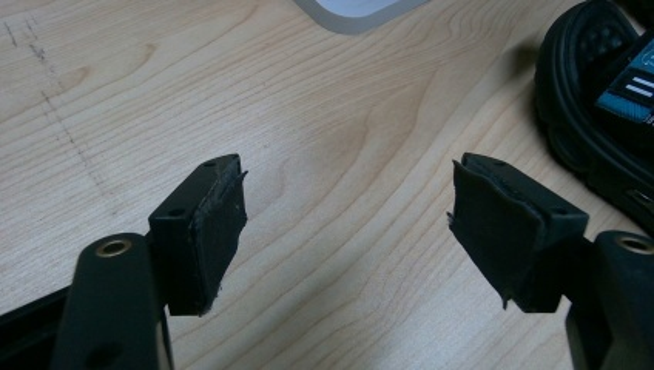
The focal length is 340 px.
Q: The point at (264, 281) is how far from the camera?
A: about 13.3 centimeters
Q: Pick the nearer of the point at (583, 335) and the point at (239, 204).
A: the point at (583, 335)
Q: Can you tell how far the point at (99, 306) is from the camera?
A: about 5.6 centimeters
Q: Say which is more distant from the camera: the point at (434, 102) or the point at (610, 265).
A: the point at (434, 102)
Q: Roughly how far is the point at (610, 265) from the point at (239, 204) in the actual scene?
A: about 8.9 centimeters
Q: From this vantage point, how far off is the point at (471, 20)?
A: about 22.5 centimeters
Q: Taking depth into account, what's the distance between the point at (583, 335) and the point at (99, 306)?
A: about 8.9 centimeters
